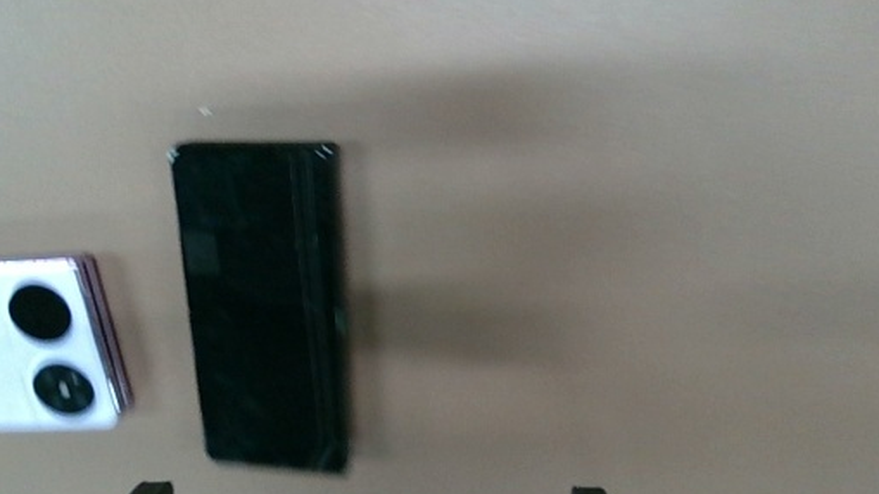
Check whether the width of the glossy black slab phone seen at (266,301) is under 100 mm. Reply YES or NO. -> YES
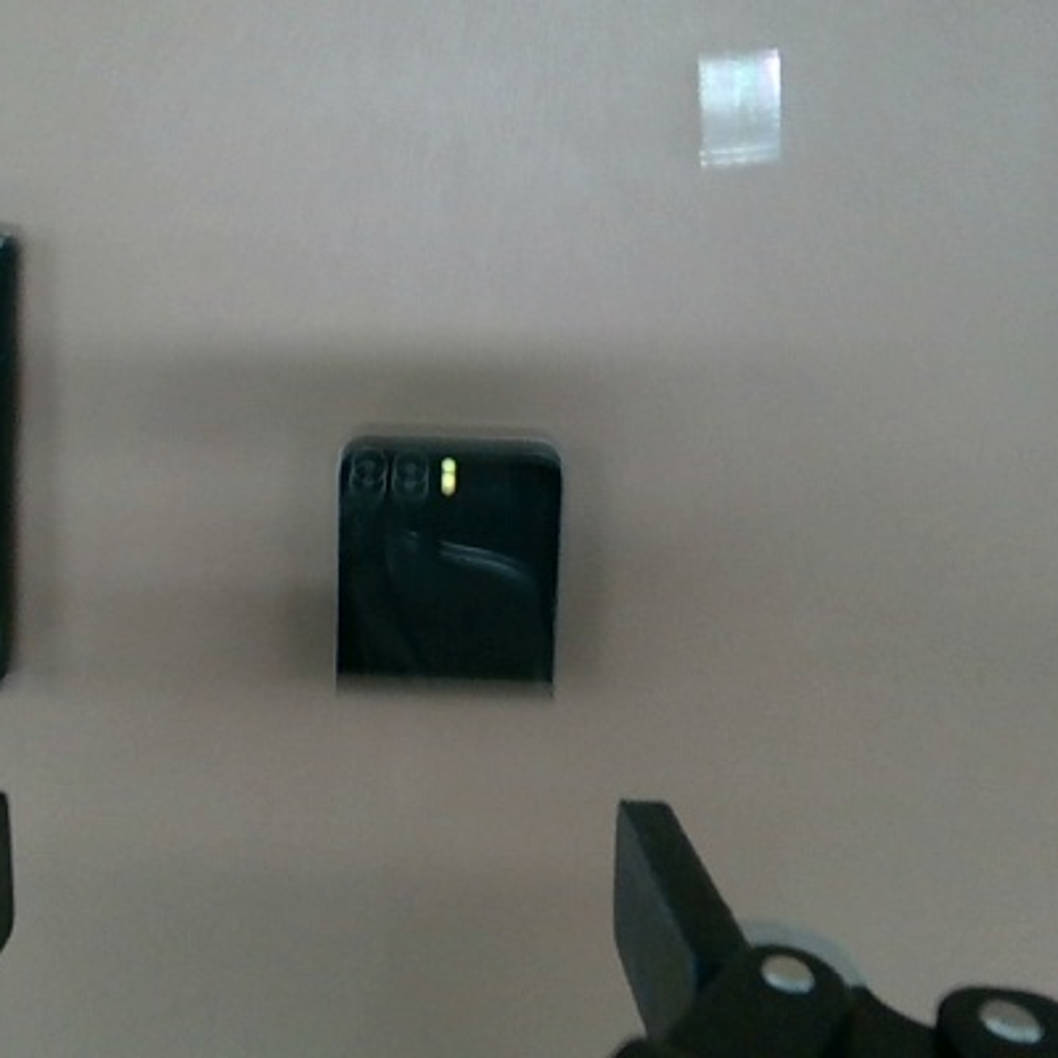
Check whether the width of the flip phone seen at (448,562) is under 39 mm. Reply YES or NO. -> NO
